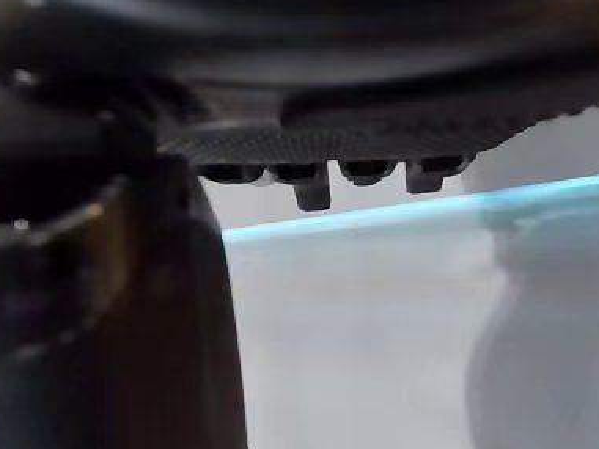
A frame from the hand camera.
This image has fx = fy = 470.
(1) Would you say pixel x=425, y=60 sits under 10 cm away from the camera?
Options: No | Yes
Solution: Yes
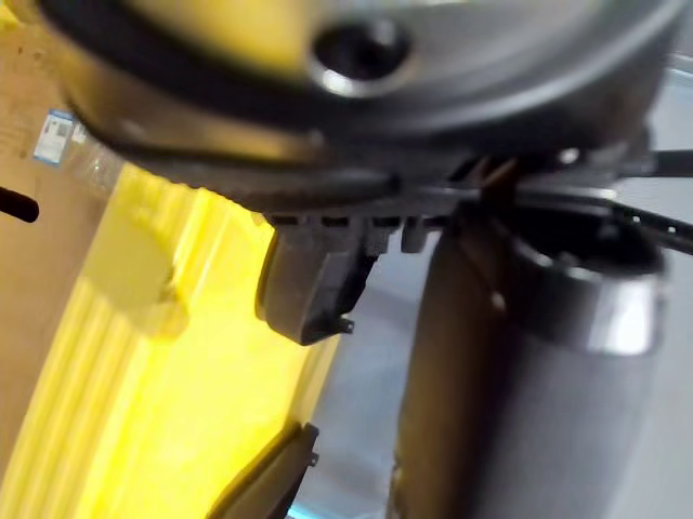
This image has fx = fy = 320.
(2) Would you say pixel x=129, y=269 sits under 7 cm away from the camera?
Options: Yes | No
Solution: No
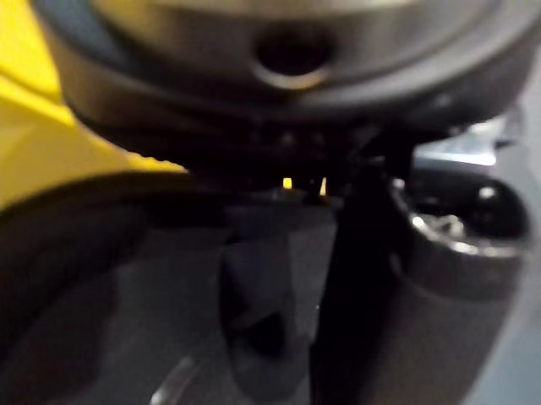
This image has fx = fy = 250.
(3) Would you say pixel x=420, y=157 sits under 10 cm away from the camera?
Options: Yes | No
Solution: Yes
